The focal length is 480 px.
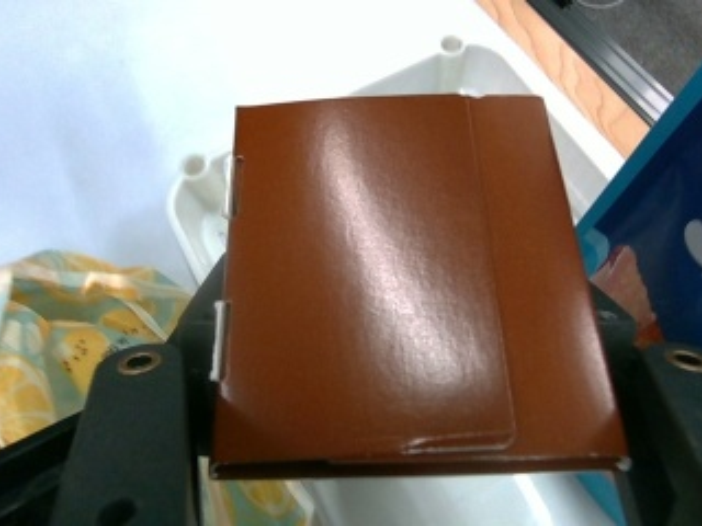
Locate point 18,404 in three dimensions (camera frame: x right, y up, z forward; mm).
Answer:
(-100, -43, 144)

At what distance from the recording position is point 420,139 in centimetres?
8.9

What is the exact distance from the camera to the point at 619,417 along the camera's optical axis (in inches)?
2.68

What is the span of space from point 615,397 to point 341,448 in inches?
1.61

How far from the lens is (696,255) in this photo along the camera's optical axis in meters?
0.122

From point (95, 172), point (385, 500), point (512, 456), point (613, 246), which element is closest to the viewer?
point (512, 456)

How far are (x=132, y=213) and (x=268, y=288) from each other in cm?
24.9

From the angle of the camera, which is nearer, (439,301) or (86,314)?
(439,301)

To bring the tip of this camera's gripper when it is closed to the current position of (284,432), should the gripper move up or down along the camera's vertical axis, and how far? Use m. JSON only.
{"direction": "down", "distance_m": 0.018}

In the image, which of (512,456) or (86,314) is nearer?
(512,456)

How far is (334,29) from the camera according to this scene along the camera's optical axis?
337 millimetres

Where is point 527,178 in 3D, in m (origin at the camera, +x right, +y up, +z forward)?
(0.032, 0.015, 0.085)

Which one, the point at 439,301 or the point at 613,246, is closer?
the point at 439,301

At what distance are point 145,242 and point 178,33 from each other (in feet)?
0.546

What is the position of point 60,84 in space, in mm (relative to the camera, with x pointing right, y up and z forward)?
(-206, 127, 338)

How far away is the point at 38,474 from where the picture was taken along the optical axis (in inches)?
2.65

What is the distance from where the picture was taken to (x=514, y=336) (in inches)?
2.89

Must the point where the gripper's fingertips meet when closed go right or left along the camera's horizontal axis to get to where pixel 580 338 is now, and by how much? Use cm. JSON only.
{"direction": "right", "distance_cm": 2.5}

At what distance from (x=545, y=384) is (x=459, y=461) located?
0.056ft

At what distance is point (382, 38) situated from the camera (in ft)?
1.086

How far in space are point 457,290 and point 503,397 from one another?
1.8 centimetres

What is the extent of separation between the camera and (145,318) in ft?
0.809

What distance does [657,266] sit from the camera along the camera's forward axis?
0.139 m

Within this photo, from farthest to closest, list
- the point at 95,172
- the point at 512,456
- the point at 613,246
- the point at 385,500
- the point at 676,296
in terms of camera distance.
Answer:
1. the point at 95,172
2. the point at 385,500
3. the point at 613,246
4. the point at 676,296
5. the point at 512,456

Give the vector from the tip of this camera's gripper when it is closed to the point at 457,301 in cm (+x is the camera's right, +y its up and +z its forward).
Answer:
(0.6, 0.0, -3.6)

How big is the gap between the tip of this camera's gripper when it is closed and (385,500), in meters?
0.152
